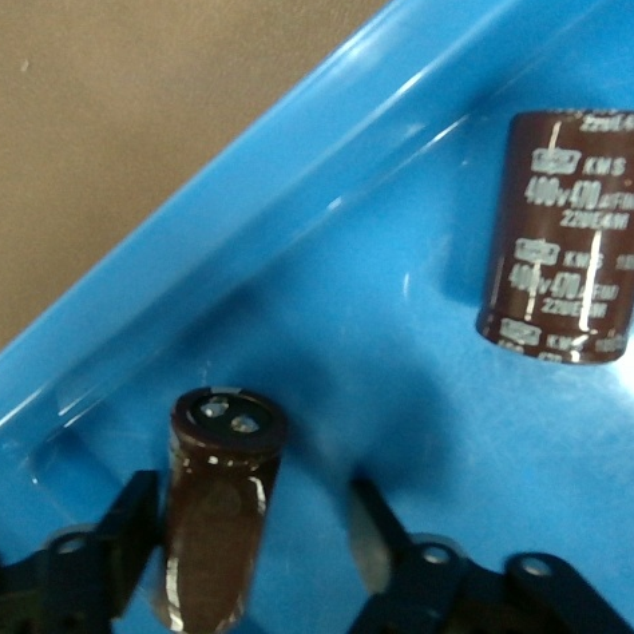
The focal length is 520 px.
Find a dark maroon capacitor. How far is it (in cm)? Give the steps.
Position in the image: (586, 179)
Opposite edges: (557, 361), (600, 111)
Apparent size = sqrt((600 - 557)**2 + (361 - 111)**2) = 254 px
Actual size ~ 4.5 cm
Depth = focal length * actual size / apparent size = 520 * 4.5 / 254 = 9.2 cm
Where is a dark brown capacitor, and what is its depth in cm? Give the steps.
Position in the image: (226, 430)
Opposite edges: (168, 507), (264, 515)
Apparent size = sqrt((264 - 168)**2 + (515 - 507)**2) = 96 px
Actual size ~ 2.2 cm
Depth = focal length * actual size / apparent size = 520 * 2.2 / 96 = 11.9 cm
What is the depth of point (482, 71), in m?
0.10
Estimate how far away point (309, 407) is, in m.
0.14
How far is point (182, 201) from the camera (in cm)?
10.0
